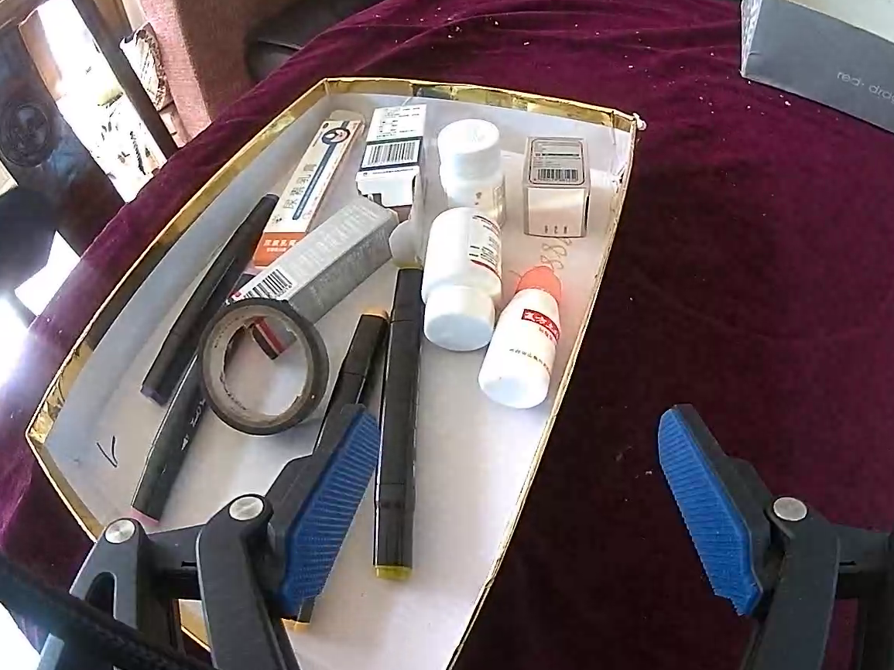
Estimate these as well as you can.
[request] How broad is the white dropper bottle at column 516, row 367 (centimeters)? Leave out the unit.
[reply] 2.5
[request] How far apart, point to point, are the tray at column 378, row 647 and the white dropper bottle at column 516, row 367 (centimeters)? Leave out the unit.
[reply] 12.0
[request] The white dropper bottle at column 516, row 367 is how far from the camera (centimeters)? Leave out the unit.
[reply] 17.6
